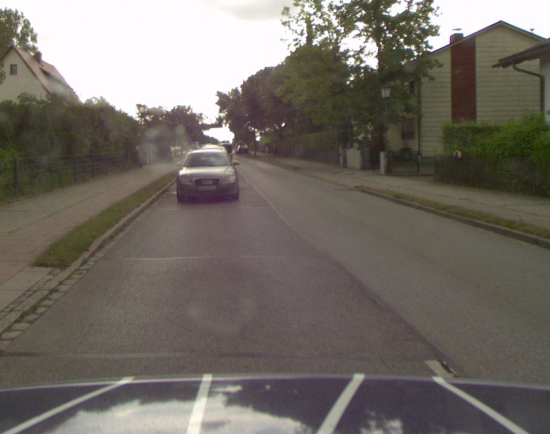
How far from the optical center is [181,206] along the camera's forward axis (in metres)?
12.1

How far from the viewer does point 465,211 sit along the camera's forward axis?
1104 cm

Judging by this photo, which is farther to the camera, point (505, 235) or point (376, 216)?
point (376, 216)

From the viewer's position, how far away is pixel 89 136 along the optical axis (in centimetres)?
1876

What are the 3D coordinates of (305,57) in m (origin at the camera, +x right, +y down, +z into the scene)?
(1.73, -10.08, 27.65)

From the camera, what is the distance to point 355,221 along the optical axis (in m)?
10.1

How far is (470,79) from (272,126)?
3207 centimetres

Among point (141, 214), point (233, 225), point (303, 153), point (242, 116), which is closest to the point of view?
point (233, 225)

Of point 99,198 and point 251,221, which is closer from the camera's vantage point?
point 251,221

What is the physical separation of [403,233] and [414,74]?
19.9 meters

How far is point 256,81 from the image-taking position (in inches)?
2467

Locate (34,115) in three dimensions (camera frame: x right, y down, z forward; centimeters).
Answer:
(-823, -339, 1384)

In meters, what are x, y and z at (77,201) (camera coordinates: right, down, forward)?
(-5.59, -0.41, 11.93)

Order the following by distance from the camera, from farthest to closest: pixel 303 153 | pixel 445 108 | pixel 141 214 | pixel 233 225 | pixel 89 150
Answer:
pixel 303 153 > pixel 445 108 > pixel 89 150 > pixel 141 214 > pixel 233 225

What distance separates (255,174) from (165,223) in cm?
1497

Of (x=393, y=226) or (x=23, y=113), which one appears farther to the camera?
(x=23, y=113)

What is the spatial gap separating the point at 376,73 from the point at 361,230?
22.9 m

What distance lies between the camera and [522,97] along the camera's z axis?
1141 inches

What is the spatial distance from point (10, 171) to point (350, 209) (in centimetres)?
907

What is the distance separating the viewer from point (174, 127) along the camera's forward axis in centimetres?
3721

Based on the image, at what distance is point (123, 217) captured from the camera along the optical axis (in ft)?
30.9

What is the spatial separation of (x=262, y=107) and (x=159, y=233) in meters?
49.8

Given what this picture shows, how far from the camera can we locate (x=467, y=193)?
1459 centimetres
